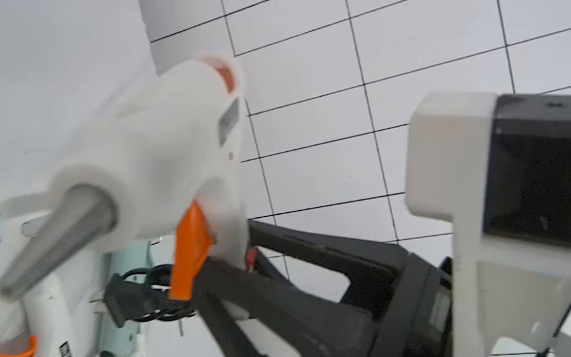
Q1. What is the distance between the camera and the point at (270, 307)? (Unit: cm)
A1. That's 15.0cm.

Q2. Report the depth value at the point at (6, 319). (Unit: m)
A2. About 0.303m.

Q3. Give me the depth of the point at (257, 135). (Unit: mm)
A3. That's 603mm.

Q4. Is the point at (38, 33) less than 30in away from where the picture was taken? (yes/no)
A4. yes

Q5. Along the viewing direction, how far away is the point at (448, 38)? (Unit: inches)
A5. It's 20.9in away.

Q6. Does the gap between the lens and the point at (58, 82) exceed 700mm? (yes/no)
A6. no

